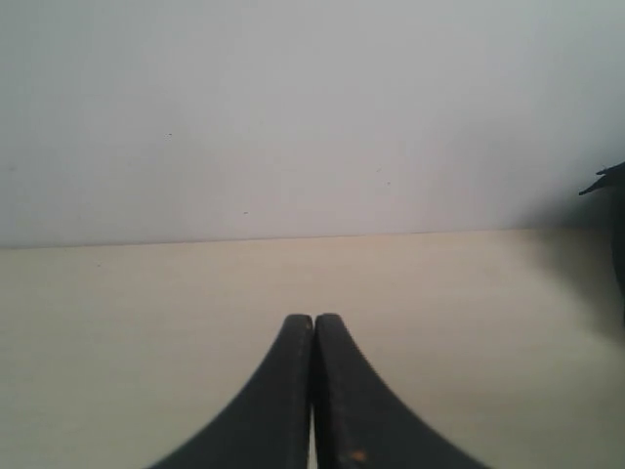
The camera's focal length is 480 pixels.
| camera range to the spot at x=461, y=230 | 72.3 cm |
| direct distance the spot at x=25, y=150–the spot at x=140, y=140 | 16.4 cm |
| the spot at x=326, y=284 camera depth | 59.4 cm |
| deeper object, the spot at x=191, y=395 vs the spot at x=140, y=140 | The spot at x=140, y=140 |
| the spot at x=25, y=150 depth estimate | 68.3 cm |
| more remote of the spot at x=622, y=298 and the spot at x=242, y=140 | The spot at x=242, y=140 |
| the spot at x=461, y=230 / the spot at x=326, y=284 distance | 25.1 cm |
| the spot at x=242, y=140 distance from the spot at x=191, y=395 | 35.8 cm |
